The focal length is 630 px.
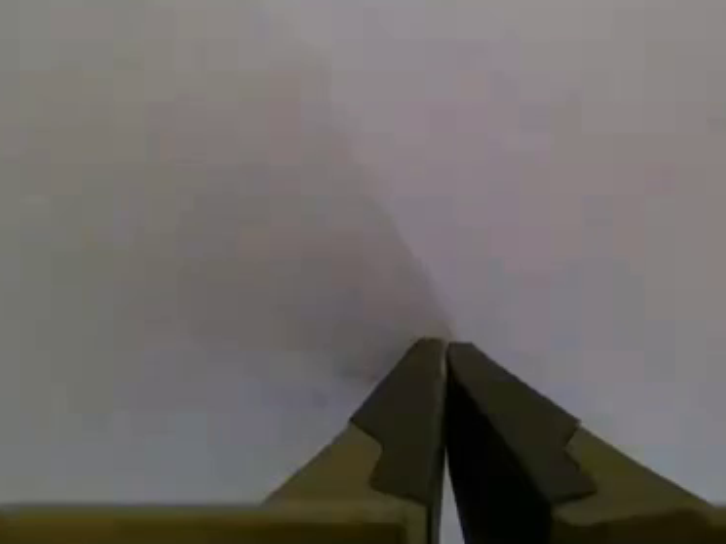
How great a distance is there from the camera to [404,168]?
4.04 inches

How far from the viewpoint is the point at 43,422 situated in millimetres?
95

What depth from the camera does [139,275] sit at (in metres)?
0.096

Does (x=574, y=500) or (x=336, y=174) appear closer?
(x=574, y=500)

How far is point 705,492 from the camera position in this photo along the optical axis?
4.49 inches

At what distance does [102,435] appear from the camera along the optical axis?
0.096 meters

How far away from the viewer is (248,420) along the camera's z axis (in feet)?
0.327

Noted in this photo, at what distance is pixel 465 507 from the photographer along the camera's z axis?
0.092 metres

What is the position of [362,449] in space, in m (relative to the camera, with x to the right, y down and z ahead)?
(0.000, 0.019, 0.067)

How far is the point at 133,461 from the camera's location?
9.7cm

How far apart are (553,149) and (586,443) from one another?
56 millimetres

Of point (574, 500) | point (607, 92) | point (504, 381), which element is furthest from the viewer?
point (607, 92)

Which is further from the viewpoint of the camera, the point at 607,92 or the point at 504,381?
the point at 607,92

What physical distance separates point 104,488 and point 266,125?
6.0 centimetres

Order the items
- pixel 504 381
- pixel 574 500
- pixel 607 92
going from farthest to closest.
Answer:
pixel 607 92, pixel 504 381, pixel 574 500

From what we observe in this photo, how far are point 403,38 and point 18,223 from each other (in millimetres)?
65

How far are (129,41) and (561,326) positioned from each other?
0.082 meters

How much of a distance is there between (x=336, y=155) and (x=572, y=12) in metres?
0.048

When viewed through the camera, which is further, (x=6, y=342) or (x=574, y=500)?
(x=6, y=342)

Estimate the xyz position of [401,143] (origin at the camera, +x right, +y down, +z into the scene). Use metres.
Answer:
(0.006, -0.021, 0.102)

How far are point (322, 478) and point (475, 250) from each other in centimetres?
5.4

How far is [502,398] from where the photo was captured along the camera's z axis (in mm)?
80

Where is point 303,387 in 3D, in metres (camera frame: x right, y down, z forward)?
(-0.009, 0.018, 0.101)
